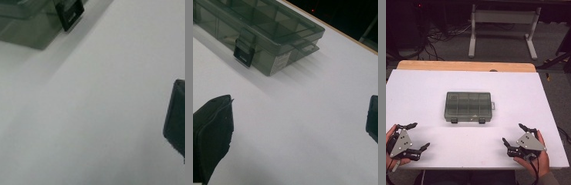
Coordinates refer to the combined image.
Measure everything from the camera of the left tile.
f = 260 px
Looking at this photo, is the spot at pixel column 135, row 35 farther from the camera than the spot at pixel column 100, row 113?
yes
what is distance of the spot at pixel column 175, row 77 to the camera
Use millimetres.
about 168 mm
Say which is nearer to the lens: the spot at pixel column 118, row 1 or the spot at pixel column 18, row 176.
the spot at pixel column 18, row 176
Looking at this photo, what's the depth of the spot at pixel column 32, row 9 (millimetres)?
about 179 mm
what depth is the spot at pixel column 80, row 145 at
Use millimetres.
about 147 mm
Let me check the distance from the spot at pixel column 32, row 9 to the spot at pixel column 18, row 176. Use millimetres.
about 115 mm
